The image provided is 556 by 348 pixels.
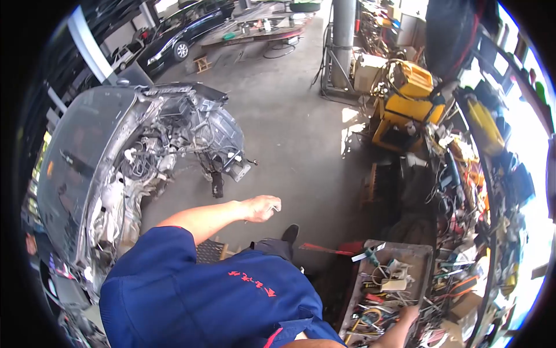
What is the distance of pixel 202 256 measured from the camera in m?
1.124

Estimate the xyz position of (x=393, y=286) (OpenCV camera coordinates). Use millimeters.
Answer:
(426, 437, 529)

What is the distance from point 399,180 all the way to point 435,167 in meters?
0.443

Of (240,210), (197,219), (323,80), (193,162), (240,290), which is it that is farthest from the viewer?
(323,80)

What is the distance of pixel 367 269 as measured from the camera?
61.6 cm

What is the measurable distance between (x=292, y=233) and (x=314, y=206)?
326 millimetres

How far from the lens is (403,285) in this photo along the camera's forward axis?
1.707 feet

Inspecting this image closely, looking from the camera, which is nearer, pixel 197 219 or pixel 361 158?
pixel 197 219

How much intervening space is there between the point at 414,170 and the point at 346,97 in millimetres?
1319

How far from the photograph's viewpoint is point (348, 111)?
187.8 cm

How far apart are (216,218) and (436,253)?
1.113 meters

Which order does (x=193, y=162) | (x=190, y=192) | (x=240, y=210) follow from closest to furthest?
1. (x=240, y=210)
2. (x=193, y=162)
3. (x=190, y=192)

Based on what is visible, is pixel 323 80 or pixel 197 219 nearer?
pixel 197 219

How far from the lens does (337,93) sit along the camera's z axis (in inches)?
79.74

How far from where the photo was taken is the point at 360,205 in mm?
1464

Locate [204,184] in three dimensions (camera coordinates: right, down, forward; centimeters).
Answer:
(-79.9, 5.1, 155.5)

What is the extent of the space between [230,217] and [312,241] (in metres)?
1.110

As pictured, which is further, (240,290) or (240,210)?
(240,210)

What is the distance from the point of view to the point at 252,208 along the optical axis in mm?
510

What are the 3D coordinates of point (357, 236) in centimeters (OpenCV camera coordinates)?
(57.3, 48.4, 135.5)

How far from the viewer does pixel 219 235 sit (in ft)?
5.006

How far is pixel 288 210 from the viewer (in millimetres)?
1580

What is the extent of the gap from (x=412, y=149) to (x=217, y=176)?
5.783ft
